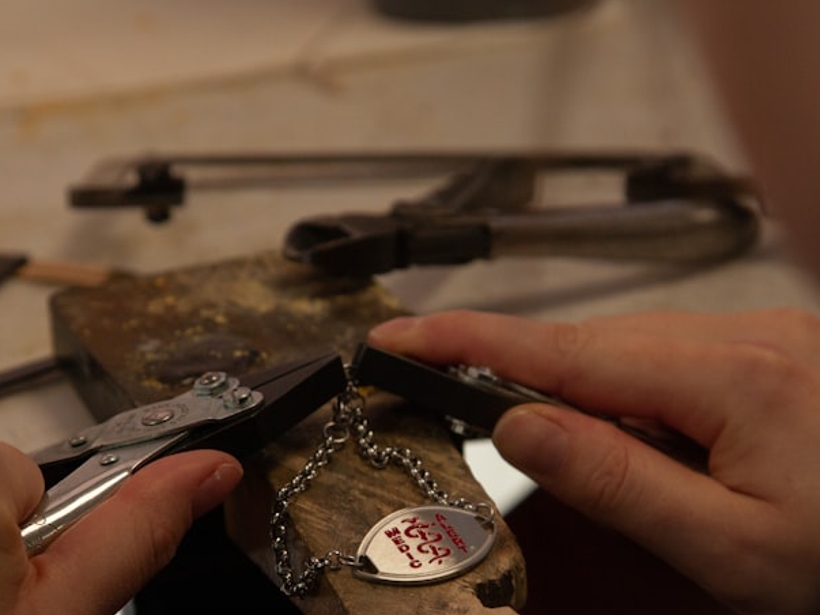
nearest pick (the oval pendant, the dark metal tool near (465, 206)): the oval pendant
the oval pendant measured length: 3 cm
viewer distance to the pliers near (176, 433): 50 cm
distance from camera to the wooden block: 50 cm
